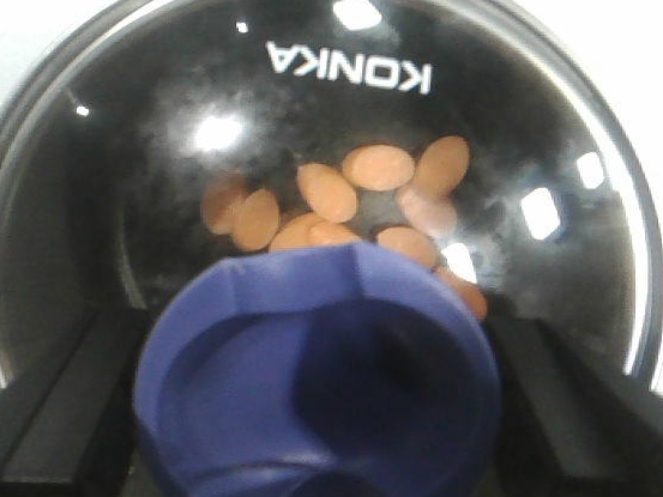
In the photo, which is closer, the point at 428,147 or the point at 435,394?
the point at 435,394

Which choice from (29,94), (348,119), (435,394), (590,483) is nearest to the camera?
(590,483)

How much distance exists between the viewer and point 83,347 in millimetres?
94

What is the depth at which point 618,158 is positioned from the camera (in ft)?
0.502

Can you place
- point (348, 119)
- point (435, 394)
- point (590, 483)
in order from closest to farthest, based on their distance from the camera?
point (590, 483) → point (435, 394) → point (348, 119)

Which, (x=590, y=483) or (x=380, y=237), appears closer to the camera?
(x=590, y=483)

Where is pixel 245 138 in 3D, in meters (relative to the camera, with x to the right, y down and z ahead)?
(-0.031, -0.040, 0.209)

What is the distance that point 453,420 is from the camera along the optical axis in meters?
0.098

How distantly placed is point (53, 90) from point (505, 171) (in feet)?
0.489

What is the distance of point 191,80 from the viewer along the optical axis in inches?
7.54

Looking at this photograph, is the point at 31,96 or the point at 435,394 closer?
the point at 435,394

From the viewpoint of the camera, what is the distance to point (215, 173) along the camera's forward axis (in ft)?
0.690

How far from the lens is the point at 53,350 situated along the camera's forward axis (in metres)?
0.093

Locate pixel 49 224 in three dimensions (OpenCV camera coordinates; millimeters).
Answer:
(-82, -7, 170)

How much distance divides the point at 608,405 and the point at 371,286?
3.6 cm

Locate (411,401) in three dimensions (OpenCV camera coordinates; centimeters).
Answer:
(1.4, 2.6, 10.2)

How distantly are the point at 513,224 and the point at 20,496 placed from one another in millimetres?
179

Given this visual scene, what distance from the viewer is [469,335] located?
0.094 metres

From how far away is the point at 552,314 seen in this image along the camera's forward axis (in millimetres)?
196

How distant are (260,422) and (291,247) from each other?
115mm

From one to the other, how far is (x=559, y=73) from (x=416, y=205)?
7.0 centimetres

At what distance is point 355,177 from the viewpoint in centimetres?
21.0

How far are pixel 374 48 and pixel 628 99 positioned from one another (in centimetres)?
10.3
